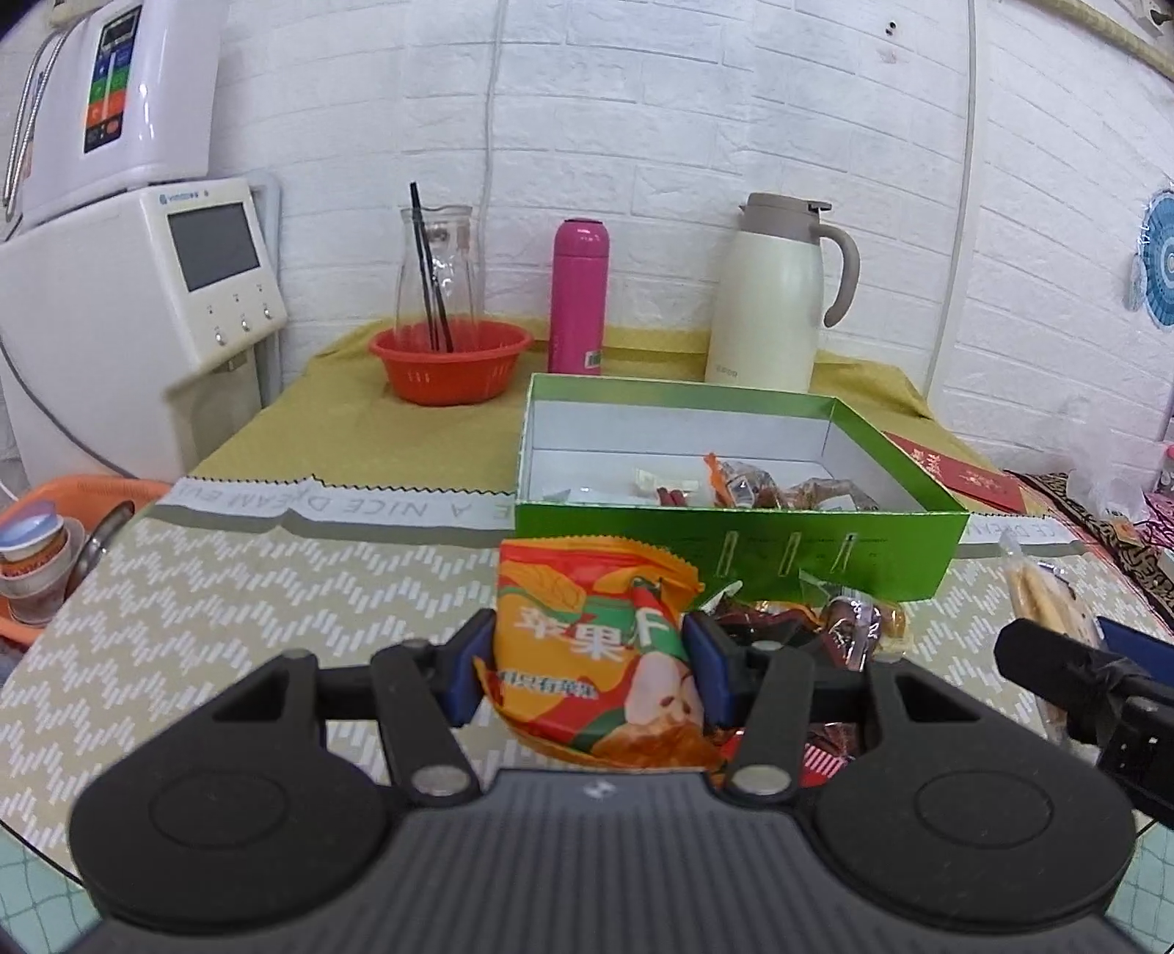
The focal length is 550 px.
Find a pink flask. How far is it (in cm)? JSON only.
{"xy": [580, 240], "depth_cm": 54.6}
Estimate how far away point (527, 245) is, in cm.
62.1
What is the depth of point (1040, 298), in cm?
65.2
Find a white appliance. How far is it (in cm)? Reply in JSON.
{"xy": [165, 296], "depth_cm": 38.7}
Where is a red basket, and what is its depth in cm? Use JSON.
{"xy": [434, 379], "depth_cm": 51.8}
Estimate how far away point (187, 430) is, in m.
0.491
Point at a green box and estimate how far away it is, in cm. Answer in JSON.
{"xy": [588, 432], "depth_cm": 45.9}
